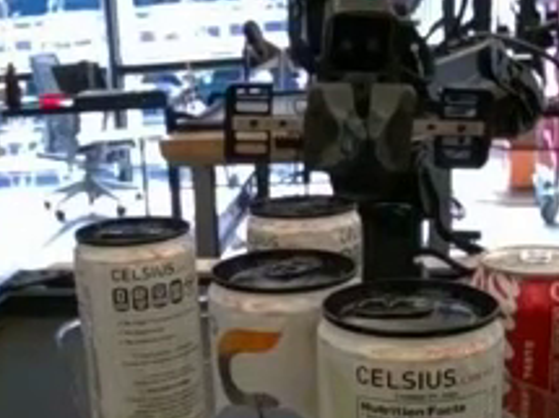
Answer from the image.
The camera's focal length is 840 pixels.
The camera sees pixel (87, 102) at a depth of 11.9 ft.
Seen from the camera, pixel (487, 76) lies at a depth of 2.0 ft.
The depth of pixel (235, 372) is 1.1 ft.
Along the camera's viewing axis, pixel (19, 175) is 13.4 ft out.
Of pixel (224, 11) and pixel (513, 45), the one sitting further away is pixel (224, 11).
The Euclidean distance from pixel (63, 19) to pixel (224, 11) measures 2.7 ft.
